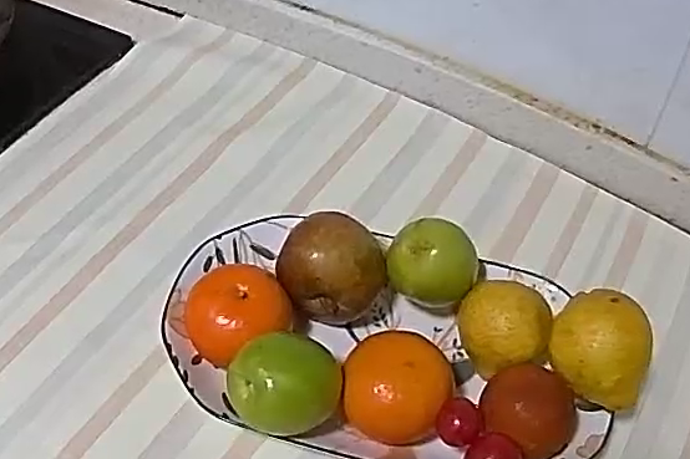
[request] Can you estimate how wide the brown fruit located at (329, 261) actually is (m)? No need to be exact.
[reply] 0.06 metres
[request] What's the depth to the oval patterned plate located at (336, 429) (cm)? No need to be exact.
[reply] 42 centimetres
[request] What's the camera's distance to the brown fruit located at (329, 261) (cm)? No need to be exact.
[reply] 43 centimetres
